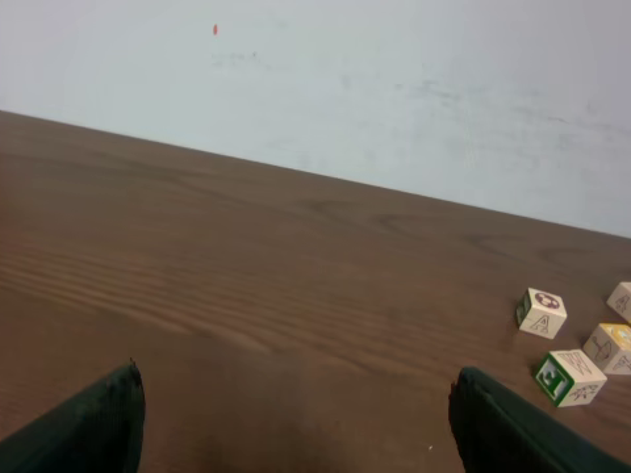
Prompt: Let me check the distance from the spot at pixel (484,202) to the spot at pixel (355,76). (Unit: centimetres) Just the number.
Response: 25.0

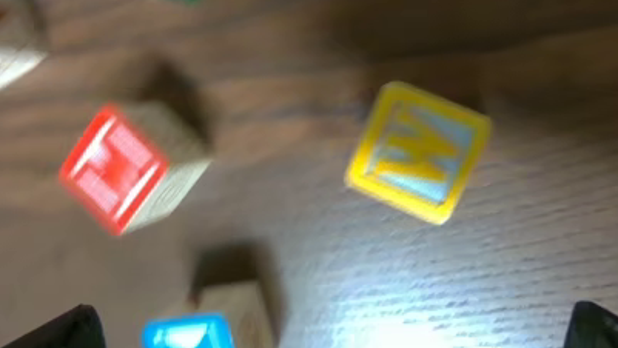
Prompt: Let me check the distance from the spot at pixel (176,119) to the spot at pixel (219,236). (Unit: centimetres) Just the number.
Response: 4.5

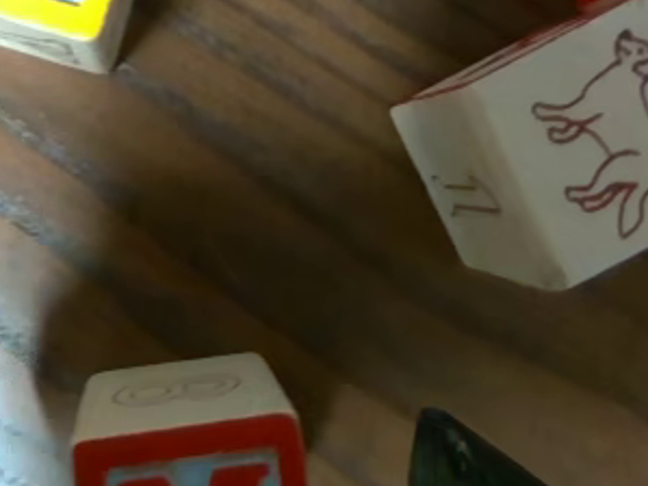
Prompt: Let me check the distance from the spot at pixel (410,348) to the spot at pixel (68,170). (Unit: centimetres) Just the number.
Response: 6.6

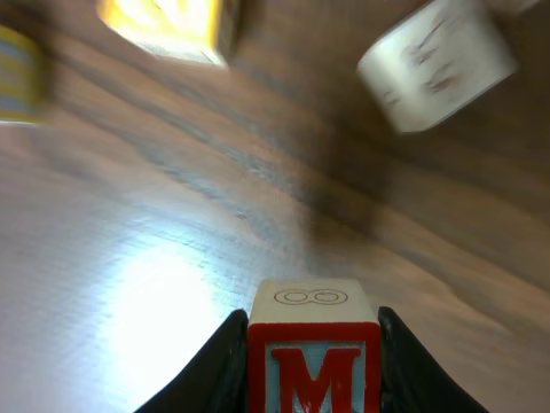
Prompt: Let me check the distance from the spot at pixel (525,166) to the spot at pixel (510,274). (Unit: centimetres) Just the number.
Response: 4.5

